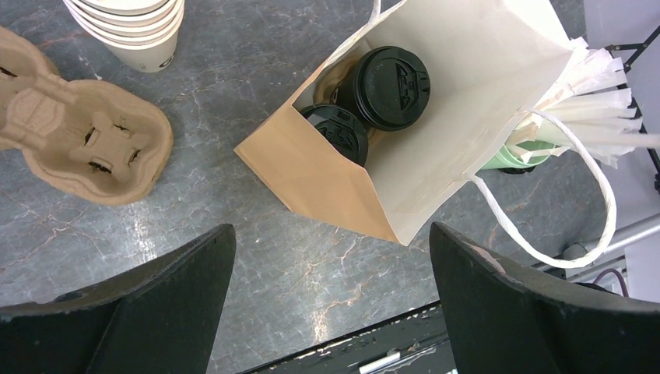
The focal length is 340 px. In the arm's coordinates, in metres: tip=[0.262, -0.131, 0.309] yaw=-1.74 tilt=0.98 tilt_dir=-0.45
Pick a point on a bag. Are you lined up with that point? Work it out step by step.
Bag: at (491, 46)
Spot straight below the gripper: (244, 212)
Offset right in the image ≈ 0.185 m
Offset up in the image ≈ 0.148 m
Image right, in the arm's axes = (cos(yaw), sin(yaw)) = (cos(-1.74), sin(-1.74)) = (-0.168, -0.986)
Image up, in the arm's axes = (-sin(yaw), cos(yaw)) = (0.986, -0.168)
Move = offset right * image right + offset up * image up = 0.185 * (-0.168, -0.986) + 0.148 * (0.986, -0.168) = (0.115, -0.207) m
Target = tip + move = (0.262, -0.131) + (0.115, -0.207) = (0.377, -0.338) m
Length of the move = sqrt(0.115^2 + (-0.207)^2) = 0.237 m
Lined up (within 0.02 m)? 0.237 >= 0.02, so no
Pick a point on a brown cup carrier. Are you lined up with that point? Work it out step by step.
Brown cup carrier: at (90, 134)
Spot straight below the gripper: (244, 212)
Offset right in the image ≈ -0.158 m
Offset up in the image ≈ 0.083 m
Image right, in the arm's axes = (cos(yaw), sin(yaw)) = (cos(-1.74), sin(-1.74)) = (-0.168, -0.986)
Image up, in the arm's axes = (-sin(yaw), cos(yaw)) = (0.986, -0.168)
Move = offset right * image right + offset up * image up = -0.158 * (-0.168, -0.986) + 0.083 * (0.986, -0.168) = (0.108, 0.142) m
Target = tip + move = (0.262, -0.131) + (0.108, 0.142) = (0.370, 0.011) m
Length of the move = sqrt(0.108^2 + 0.142^2) = 0.178 m
Lined up (within 0.02 m)? 0.178 >= 0.02, so no
